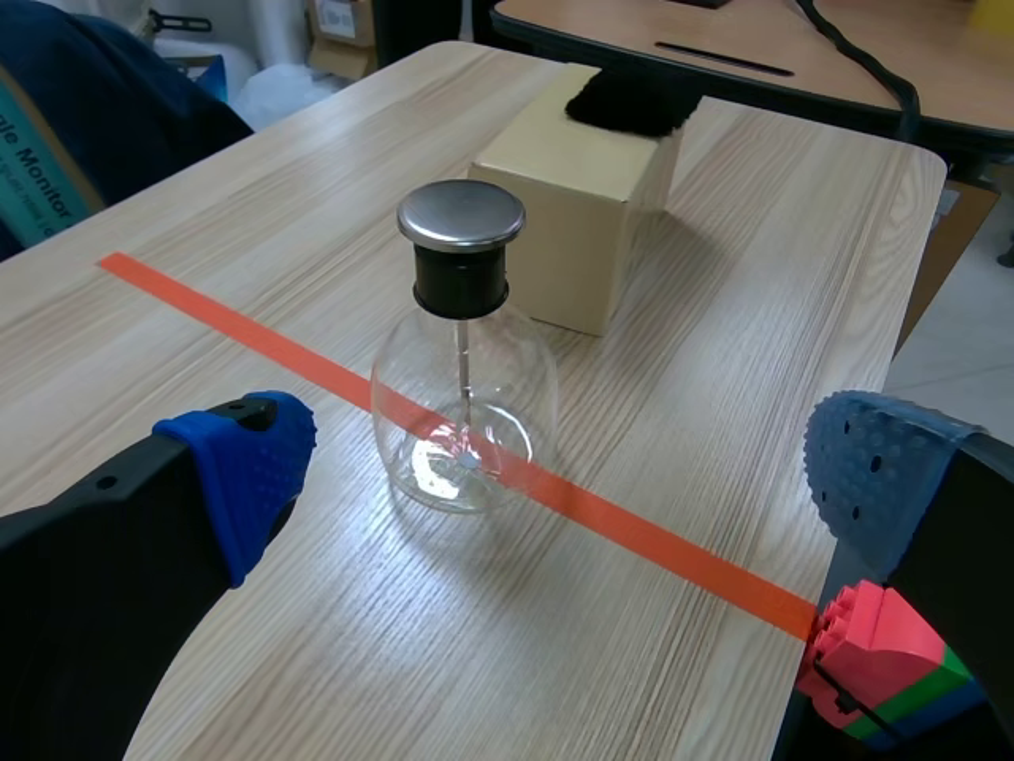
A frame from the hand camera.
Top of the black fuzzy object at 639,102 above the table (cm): 11.2
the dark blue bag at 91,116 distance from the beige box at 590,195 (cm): 46.5
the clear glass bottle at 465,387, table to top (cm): 15.4
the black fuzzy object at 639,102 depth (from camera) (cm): 40.3
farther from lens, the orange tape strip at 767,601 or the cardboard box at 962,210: cardboard box
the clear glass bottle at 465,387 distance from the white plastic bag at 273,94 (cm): 206.8
